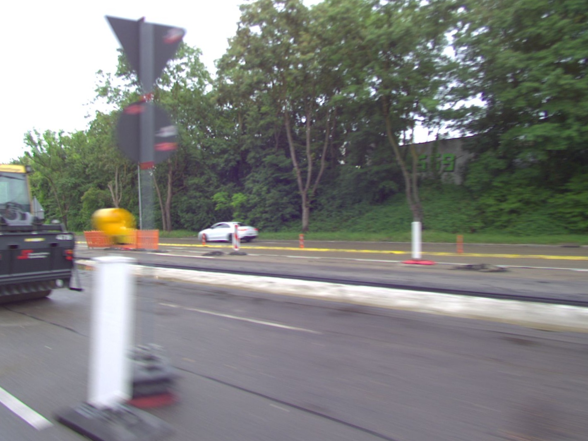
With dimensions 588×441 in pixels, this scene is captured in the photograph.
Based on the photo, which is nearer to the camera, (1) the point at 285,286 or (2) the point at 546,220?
(1) the point at 285,286

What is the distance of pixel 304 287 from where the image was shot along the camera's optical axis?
9.56 meters

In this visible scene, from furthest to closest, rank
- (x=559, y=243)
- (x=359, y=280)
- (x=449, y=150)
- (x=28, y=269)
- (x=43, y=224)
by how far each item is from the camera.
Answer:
(x=449, y=150)
(x=559, y=243)
(x=359, y=280)
(x=43, y=224)
(x=28, y=269)

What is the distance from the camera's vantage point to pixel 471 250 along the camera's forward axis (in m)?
18.4

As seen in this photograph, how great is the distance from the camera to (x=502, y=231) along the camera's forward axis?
22356mm

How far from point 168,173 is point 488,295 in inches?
1545

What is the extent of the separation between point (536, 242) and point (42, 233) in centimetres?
2031

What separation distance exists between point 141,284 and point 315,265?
5.36m

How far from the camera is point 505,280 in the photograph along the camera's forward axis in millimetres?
9548

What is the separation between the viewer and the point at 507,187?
2255 cm

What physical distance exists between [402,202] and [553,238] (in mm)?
8674

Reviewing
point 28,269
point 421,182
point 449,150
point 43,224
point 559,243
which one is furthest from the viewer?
point 449,150

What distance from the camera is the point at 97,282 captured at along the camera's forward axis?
441 inches

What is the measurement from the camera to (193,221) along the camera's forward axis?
35742 millimetres

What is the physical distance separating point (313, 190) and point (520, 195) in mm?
13819

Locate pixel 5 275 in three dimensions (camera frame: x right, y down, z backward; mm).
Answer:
(-5130, 945, -6855)

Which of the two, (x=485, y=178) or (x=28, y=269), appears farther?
(x=485, y=178)

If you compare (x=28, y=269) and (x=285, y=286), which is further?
(x=285, y=286)

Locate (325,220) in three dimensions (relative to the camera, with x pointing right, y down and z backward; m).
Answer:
(2.17, 0.01, -29.59)

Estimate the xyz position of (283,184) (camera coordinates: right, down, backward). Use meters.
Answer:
(-0.97, -2.94, -34.95)

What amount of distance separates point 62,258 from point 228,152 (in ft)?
94.2

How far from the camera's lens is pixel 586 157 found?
25580mm

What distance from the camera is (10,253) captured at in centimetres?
682
